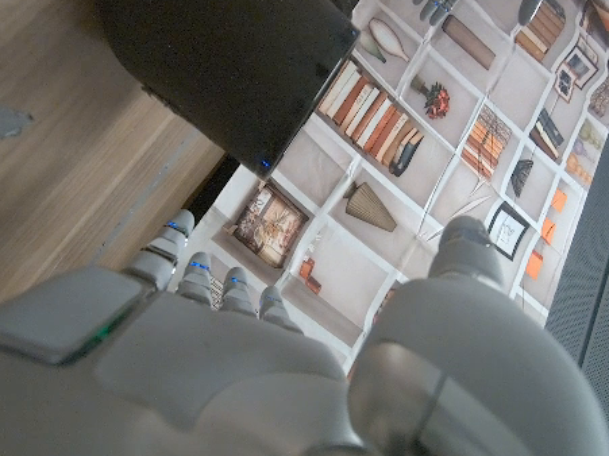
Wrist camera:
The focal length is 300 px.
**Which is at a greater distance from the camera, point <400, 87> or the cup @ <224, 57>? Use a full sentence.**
Of point <400, 87> and the cup @ <224, 57>, the camera is farther from point <400, 87>.

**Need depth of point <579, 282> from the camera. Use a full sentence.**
The depth of point <579, 282> is 137.7 cm.

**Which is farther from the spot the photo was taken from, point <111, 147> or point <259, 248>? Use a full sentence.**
Between point <111, 147> and point <259, 248>, the object deeper in the scene is point <259, 248>.

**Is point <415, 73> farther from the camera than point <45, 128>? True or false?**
true

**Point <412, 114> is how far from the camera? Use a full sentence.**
Point <412, 114> lies at roughly 73.2 cm from the camera.

